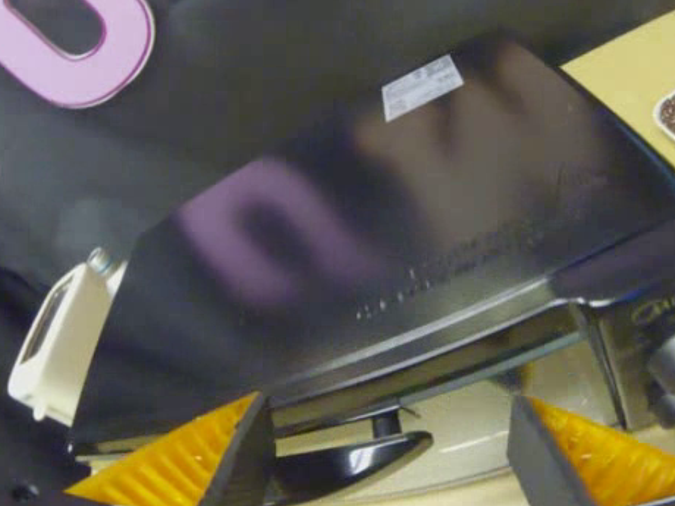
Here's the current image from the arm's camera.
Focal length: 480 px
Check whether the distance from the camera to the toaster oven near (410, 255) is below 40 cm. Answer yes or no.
yes
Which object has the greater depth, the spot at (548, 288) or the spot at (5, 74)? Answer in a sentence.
Looking at the spot at (548, 288) and the spot at (5, 74), the one further back is the spot at (5, 74).
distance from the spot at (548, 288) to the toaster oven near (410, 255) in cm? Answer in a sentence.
The Euclidean distance from the spot at (548, 288) to the toaster oven near (410, 255) measures 5.5 cm.
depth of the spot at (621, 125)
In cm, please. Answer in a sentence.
Relative to the camera, the spot at (621, 125) sits at a depth of 14.9 cm.
